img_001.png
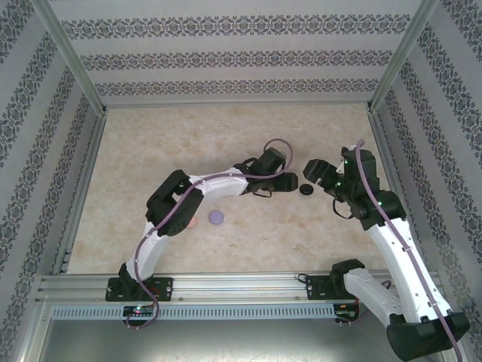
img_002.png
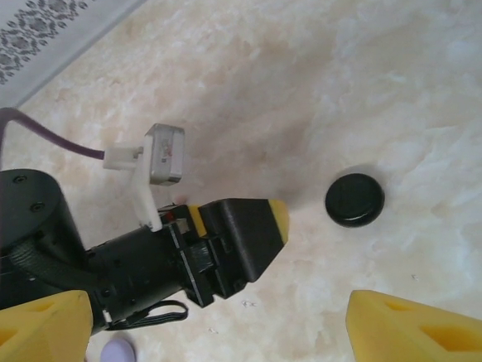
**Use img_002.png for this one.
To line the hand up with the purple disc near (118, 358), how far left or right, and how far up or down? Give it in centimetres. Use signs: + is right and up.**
(-11.9, -28.6)

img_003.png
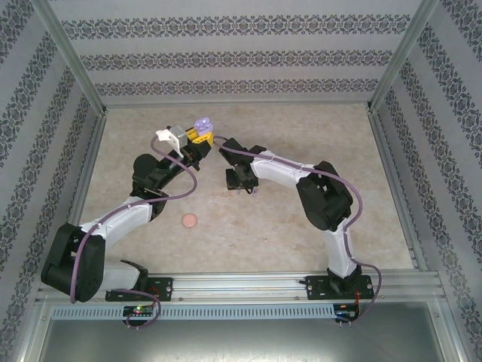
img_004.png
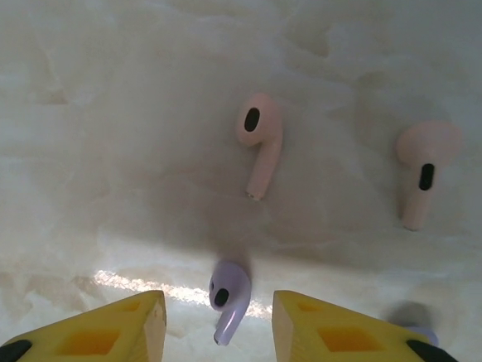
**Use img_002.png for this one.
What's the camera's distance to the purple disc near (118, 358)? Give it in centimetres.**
38.8

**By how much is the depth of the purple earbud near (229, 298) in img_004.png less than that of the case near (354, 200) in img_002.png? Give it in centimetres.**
17.3

